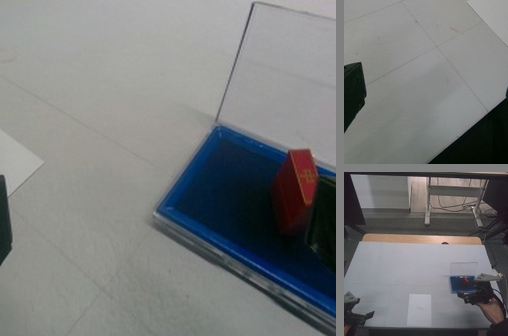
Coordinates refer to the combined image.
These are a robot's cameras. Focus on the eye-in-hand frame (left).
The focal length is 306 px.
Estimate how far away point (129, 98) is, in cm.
27.6
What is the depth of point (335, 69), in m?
0.26
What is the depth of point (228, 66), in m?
0.28
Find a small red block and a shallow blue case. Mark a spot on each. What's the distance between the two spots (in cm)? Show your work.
Small red block: pixel (296, 191), depth ≈ 15.7 cm
Shallow blue case: pixel (224, 203), depth ≈ 19.2 cm
Offset across the image ≈ 2.8 cm
Depth offset = 19.2 - 15.7 = 3.5 cm
Total distance = √(offset across the image² + depth offset²) = √(2.8² + 3.5²) = 4.5 cm
